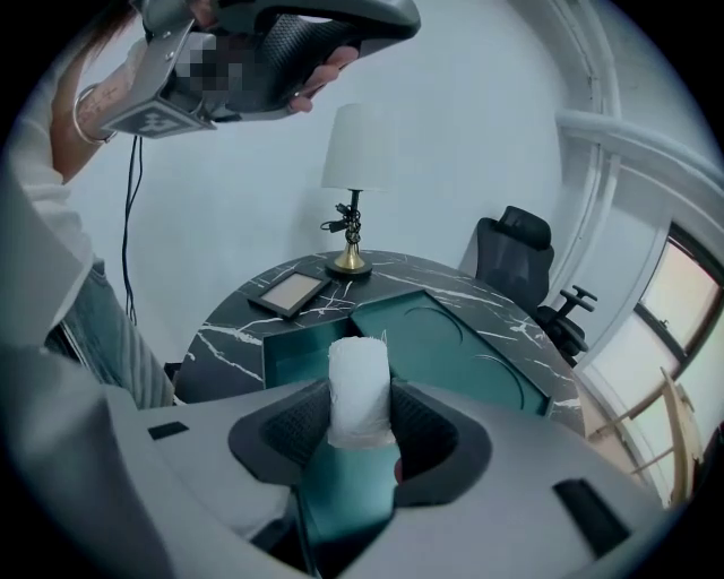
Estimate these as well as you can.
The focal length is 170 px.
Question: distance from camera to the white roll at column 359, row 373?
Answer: 9.6 cm

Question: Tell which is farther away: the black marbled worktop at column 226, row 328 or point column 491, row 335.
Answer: point column 491, row 335

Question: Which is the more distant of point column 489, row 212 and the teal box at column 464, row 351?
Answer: point column 489, row 212

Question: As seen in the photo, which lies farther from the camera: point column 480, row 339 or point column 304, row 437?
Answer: point column 480, row 339

